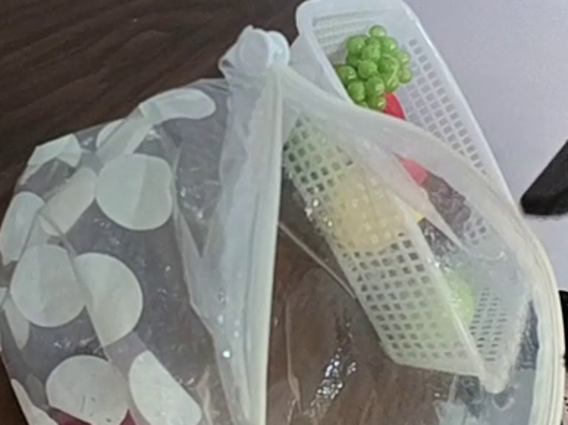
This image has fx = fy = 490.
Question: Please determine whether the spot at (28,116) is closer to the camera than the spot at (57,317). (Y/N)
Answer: N

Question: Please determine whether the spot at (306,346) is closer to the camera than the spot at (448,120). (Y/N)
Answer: Y

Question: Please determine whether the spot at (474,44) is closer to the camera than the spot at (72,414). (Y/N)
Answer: N

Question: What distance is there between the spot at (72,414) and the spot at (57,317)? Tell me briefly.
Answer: Around 40 millimeters, point to point.

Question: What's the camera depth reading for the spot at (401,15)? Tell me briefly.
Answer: Maybe 498 millimeters.

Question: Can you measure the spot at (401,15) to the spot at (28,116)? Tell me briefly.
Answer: Straight line: 398 millimeters.

